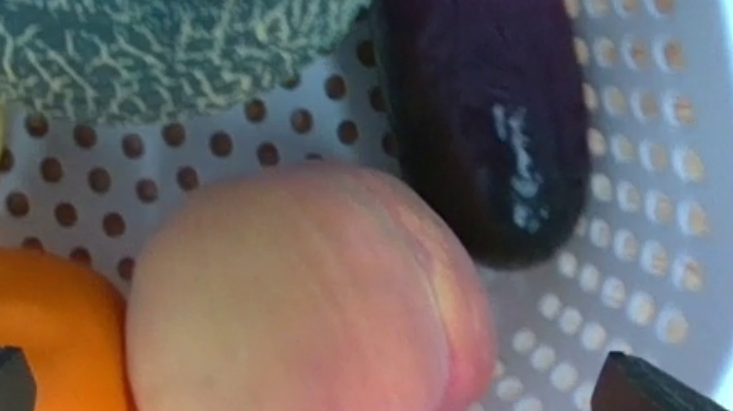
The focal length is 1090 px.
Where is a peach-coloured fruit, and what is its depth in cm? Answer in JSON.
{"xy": [307, 308], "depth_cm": 20.5}
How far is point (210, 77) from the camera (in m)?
0.187
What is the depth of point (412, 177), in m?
0.254
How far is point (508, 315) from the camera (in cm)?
28.3
